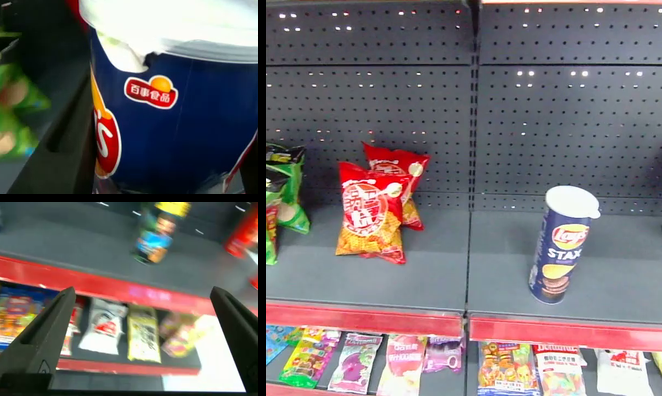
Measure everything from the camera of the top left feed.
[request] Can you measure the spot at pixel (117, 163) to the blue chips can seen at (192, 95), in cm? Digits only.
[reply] 3.8
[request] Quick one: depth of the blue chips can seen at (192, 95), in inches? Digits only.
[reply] 3.0
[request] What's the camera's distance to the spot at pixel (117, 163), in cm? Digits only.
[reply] 9.6
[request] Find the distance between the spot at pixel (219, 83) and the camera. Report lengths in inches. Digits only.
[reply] 2.9
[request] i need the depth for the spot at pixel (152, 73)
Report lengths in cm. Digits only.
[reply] 7.5
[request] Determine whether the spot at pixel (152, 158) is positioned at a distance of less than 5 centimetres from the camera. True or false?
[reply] false
